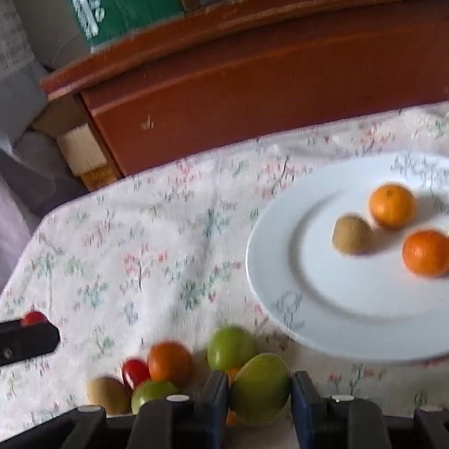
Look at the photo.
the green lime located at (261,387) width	2.0 cm
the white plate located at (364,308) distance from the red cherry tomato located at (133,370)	15.2 cm
